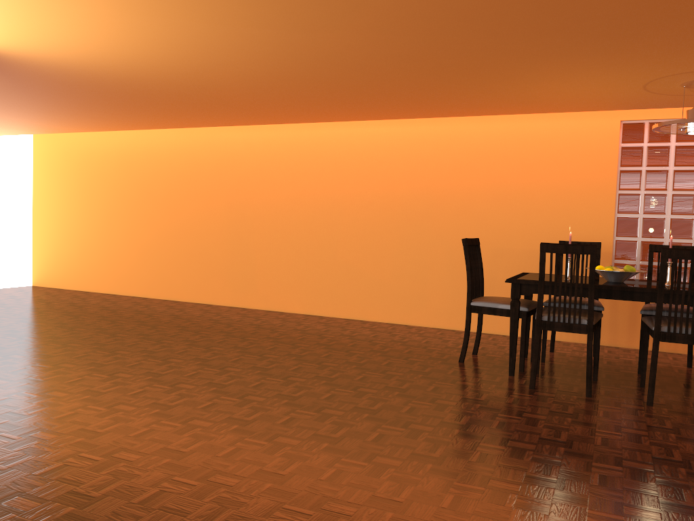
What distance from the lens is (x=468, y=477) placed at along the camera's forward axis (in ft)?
6.83

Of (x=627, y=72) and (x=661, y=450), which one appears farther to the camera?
(x=627, y=72)

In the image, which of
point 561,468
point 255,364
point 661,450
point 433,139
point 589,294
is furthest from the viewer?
point 433,139

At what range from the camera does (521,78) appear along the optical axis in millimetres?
3381

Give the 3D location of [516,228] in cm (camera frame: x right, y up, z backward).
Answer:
(138, 26, -487)

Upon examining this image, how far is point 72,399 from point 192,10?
5.99 feet

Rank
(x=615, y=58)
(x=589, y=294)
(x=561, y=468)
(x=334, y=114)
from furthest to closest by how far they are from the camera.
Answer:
(x=334, y=114), (x=589, y=294), (x=615, y=58), (x=561, y=468)

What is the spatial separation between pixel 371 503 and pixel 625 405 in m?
1.77

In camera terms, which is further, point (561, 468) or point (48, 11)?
point (48, 11)

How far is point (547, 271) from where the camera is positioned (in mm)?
4788

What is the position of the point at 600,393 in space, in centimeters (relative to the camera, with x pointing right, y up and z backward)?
(137, -72, -325)

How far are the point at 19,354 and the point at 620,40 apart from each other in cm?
369

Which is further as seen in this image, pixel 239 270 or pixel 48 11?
pixel 239 270

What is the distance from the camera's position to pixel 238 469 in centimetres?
208

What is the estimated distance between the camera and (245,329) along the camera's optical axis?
15.7ft

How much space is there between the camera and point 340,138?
5.47 meters

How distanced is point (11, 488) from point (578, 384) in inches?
111

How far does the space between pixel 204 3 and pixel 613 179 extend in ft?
11.2

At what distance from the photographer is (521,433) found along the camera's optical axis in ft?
8.36

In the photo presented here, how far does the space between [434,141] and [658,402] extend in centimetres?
280

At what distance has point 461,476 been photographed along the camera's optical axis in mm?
2086

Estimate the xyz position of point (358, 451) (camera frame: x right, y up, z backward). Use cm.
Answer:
(5, -72, -228)

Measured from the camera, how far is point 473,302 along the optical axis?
3.83m
